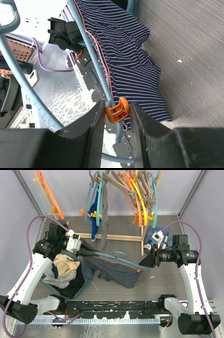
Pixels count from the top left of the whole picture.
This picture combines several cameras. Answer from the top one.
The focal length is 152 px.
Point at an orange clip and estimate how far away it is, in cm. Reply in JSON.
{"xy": [115, 112], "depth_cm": 14.5}
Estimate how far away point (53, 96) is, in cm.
70.0
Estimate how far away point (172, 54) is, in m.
0.39
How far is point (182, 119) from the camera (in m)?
0.35
